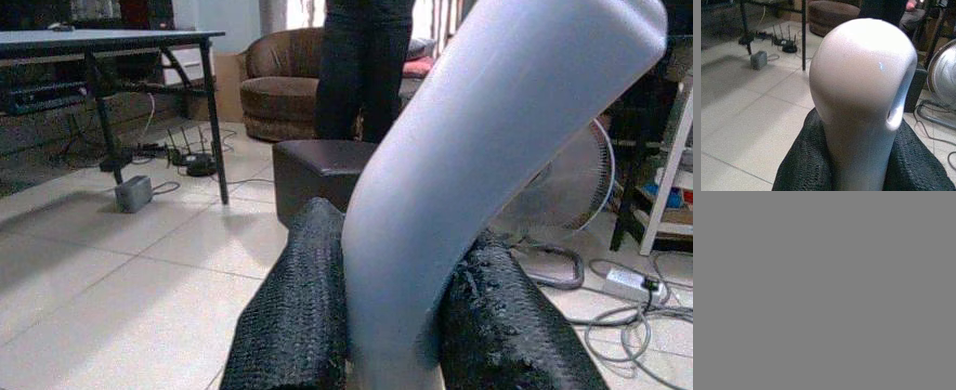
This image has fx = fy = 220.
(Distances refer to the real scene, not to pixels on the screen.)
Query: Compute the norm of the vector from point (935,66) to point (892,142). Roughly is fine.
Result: 122cm
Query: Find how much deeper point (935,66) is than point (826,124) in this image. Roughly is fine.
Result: 107cm
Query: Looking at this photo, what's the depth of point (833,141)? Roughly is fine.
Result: 6cm
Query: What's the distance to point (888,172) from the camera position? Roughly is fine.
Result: 7cm
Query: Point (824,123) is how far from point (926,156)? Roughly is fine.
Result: 3cm
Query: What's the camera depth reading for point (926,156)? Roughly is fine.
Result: 6cm
